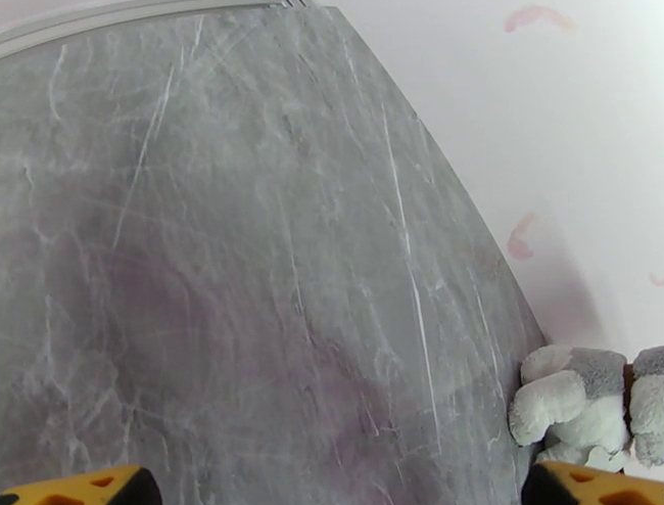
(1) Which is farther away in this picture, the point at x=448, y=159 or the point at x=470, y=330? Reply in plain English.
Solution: Between the point at x=448, y=159 and the point at x=470, y=330, the object deeper in the scene is the point at x=448, y=159.
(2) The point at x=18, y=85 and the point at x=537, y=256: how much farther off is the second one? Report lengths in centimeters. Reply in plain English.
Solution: Relative to the camera, the point at x=537, y=256 is deeper than the point at x=18, y=85 by 35.2 centimeters.
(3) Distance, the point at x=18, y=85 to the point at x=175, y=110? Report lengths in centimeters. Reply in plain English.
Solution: The distance separating the point at x=18, y=85 and the point at x=175, y=110 is roughly 8.8 centimeters.
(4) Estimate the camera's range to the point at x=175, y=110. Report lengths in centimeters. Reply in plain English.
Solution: From the lens, the point at x=175, y=110 is about 20.4 centimeters away.
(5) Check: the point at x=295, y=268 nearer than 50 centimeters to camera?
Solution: yes
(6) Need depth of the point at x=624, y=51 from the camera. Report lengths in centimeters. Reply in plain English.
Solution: The distance between the lens and the point at x=624, y=51 is 33.1 centimeters.
